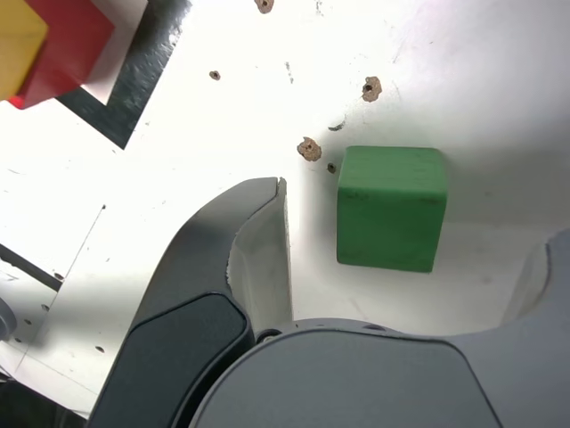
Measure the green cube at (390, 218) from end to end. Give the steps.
True span ≈ 5.4 cm
Endpoints: (387, 268), (395, 147)
Span in pixels = √((395 − 387)² + (268 − 147)²) = 121 px
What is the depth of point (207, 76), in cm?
16.3
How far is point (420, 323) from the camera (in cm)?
22.0
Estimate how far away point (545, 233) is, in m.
0.164
